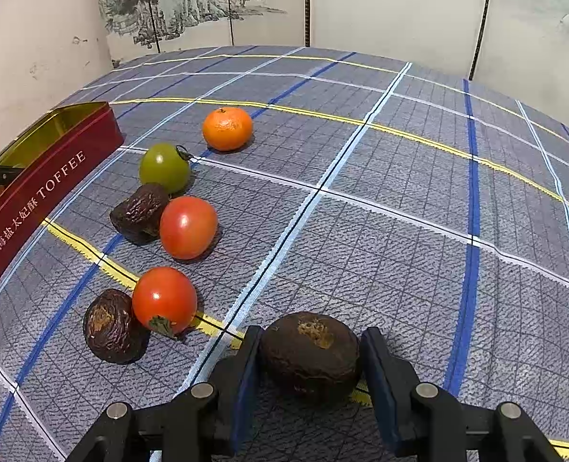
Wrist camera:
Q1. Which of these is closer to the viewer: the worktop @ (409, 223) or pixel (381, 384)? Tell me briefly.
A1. That would be pixel (381, 384).

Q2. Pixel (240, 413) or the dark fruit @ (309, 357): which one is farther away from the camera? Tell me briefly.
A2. The dark fruit @ (309, 357) is deeper.

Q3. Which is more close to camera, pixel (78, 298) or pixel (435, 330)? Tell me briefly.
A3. Pixel (435, 330) is closest.

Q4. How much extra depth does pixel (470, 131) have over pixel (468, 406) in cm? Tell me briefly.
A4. Roughly 18.9 cm farther from the camera.

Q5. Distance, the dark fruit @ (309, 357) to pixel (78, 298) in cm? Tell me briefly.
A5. About 14.6 cm apart.

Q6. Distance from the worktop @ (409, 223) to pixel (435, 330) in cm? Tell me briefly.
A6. About 6.9 cm, straight-line.

